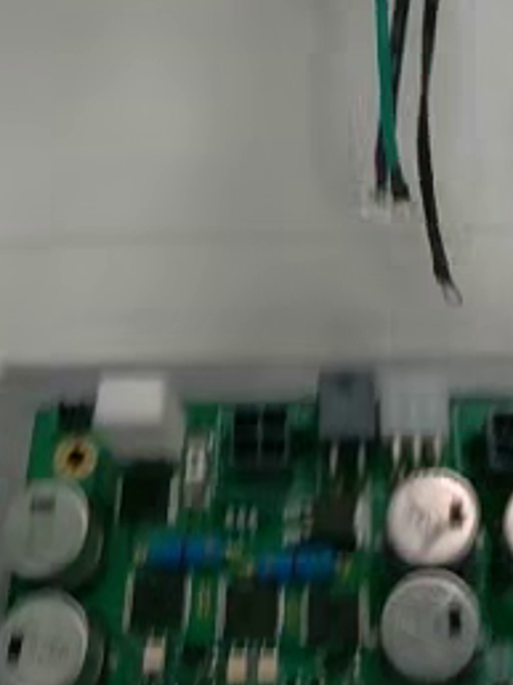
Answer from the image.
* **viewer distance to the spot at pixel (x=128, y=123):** 458 millimeters
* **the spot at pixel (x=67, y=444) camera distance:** 230 millimeters
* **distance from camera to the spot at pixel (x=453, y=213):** 418 millimeters
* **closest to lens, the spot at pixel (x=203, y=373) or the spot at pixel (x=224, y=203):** the spot at pixel (x=203, y=373)
